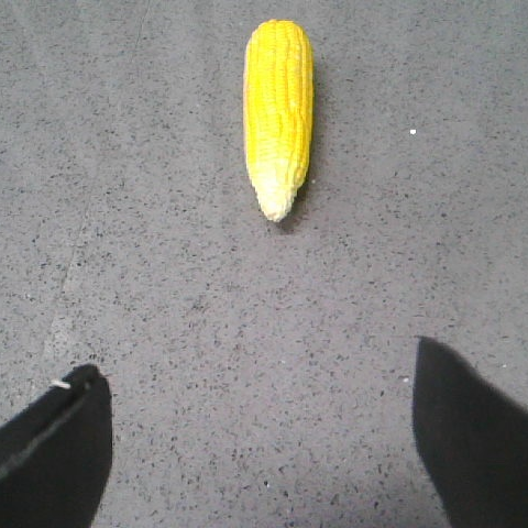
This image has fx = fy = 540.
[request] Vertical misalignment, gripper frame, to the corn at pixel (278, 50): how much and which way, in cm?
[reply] Up by 6.9 centimetres
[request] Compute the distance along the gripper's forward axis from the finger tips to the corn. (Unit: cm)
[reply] 31.6 centimetres
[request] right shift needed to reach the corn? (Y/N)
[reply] Y
